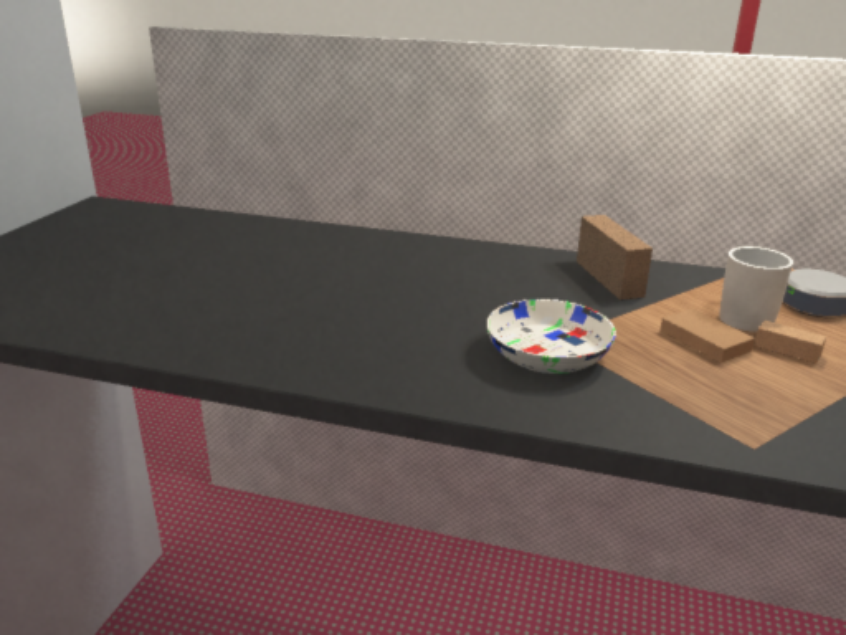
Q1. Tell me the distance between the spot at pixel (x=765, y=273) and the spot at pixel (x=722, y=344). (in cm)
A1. about 10.9cm

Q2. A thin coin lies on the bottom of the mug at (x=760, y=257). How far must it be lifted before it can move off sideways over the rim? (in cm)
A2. about 8.1cm

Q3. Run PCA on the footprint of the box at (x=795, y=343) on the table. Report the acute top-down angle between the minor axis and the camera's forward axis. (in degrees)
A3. about 37°

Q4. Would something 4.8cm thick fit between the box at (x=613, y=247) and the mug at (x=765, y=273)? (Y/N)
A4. Y

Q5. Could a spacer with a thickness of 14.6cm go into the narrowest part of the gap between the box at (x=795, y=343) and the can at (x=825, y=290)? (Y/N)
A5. N

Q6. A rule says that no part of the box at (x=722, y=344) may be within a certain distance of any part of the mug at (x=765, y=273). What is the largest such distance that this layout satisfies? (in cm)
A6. about 3.2cm

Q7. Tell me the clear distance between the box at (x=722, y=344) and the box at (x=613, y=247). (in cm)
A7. about 7.9cm

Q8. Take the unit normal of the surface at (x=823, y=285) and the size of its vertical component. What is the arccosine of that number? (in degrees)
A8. about 2°

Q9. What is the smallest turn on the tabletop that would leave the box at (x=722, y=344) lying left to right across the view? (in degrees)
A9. about 59°

